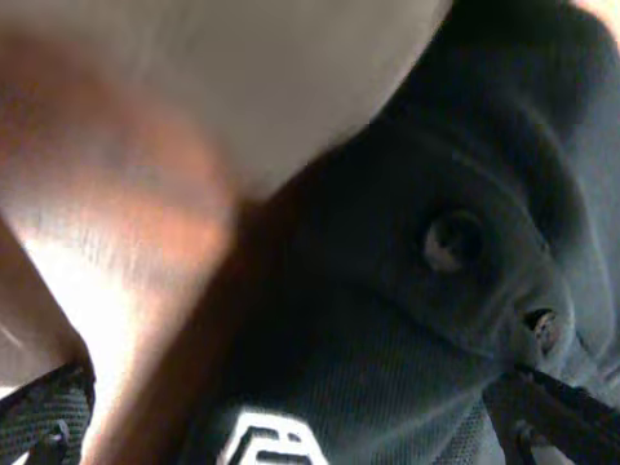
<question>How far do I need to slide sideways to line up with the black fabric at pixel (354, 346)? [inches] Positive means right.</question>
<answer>0.7</answer>
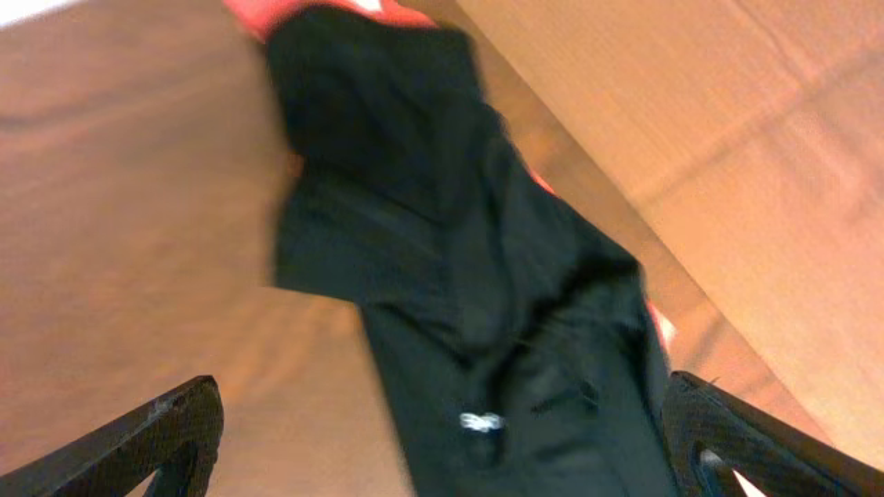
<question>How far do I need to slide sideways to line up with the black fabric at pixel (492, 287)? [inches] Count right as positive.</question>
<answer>1.5</answer>
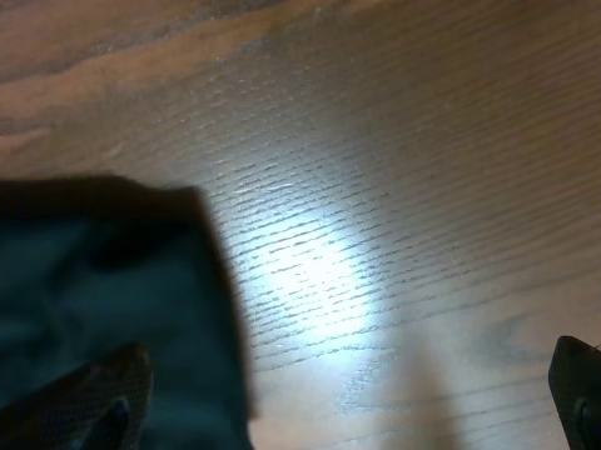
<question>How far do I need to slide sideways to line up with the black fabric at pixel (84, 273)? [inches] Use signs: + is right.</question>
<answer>-5.2</answer>
